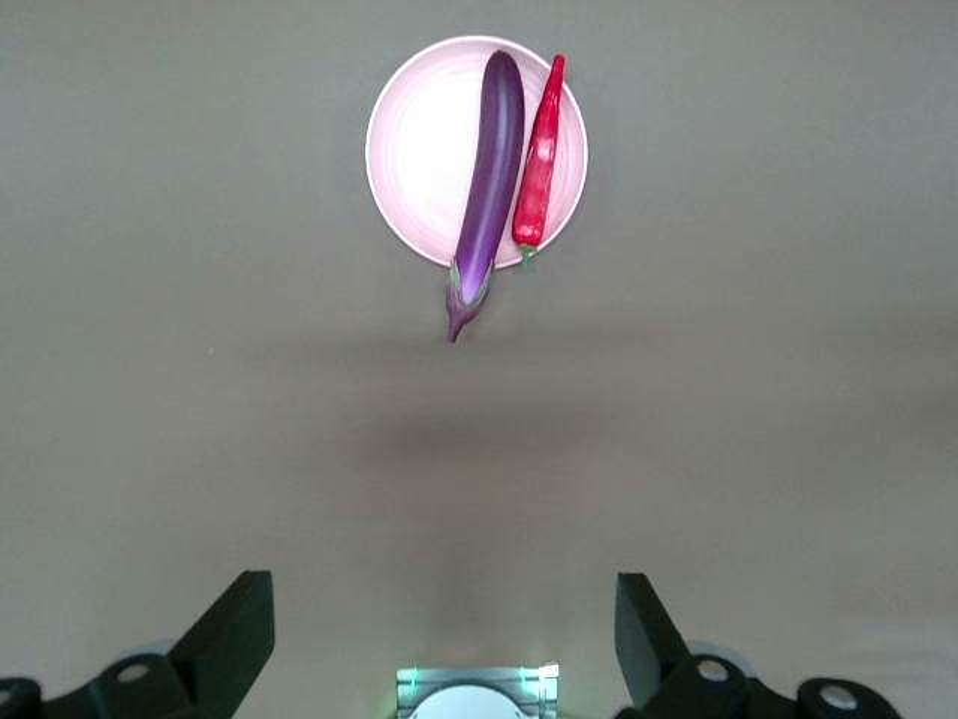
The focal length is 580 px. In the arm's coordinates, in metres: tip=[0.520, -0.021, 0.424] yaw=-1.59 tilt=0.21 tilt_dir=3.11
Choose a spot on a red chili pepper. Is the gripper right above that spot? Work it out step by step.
Red chili pepper: pixel (536, 176)
Spot straight below the gripper: (472, 312)
Gap right in the image ≈ 0.058 m
Gap up in the image ≈ 0.115 m
Image right, in the arm's axes = (cos(yaw), sin(yaw)) = (cos(-1.59), sin(-1.59)) = (-0.019, -1.000)
Image up, in the arm's axes = (-sin(yaw), cos(yaw)) = (1.000, -0.019)
Move = gap right × image right + gap up × image up = 0.058 × (-0.019, -1.000) + 0.115 × (1.000, -0.019) = (0.114, -0.060) m
Target = tip + move = (0.520, -0.021) + (0.114, -0.060) = (0.634, -0.081) m
Length of the move = √(0.114² + (-0.060)²) = 0.129 m
Lined up (within 0.02 m)? 0.129 ≥ 0.02, so no
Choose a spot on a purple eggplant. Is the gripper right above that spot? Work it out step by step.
Purple eggplant: pixel (503, 101)
Spot straight below the gripper: (472, 312)
Gap right in the image ≈ 0.029 m
Gap up in the image ≈ 0.176 m
Image right, in the arm's axes = (cos(yaw), sin(yaw)) = (cos(-1.59), sin(-1.59)) = (-0.019, -1.000)
Image up, in the arm's axes = (-sin(yaw), cos(yaw)) = (1.000, -0.019)
Move = gap right × image right + gap up × image up = 0.029 × (-0.019, -1.000) + 0.176 × (1.000, -0.019) = (0.175, -0.032) m
Target = tip + move = (0.520, -0.021) + (0.175, -0.032) = (0.695, -0.053) m
Length of the move = √(0.175² + (-0.032)²) = 0.178 m
Lined up (within 0.02 m)? 0.178 ≥ 0.02, so no
